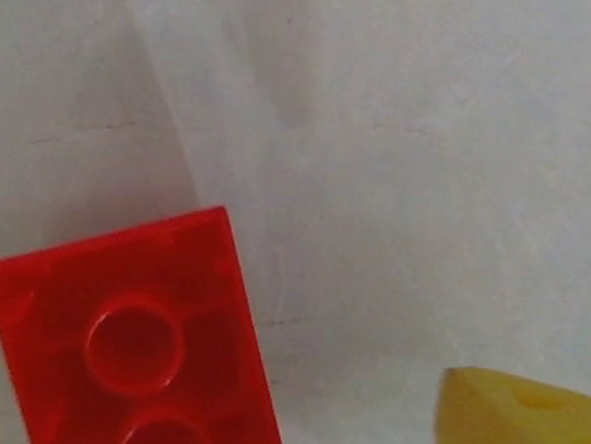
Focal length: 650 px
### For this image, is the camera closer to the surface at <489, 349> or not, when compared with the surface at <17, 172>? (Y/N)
N

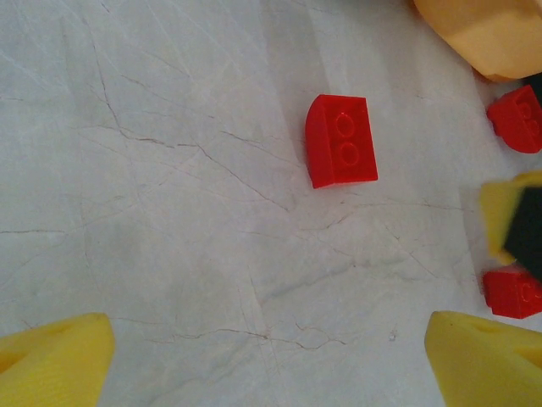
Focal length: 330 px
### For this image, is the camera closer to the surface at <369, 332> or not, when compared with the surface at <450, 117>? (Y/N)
Y

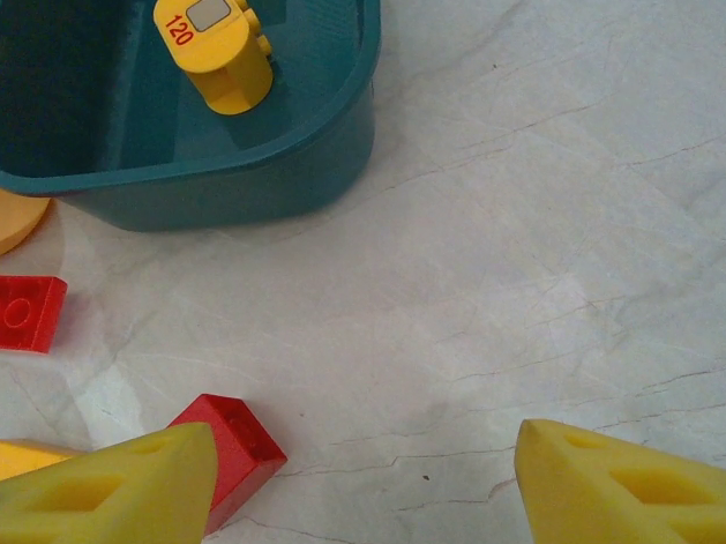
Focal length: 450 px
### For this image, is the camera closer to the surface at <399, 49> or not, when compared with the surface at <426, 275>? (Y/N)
N

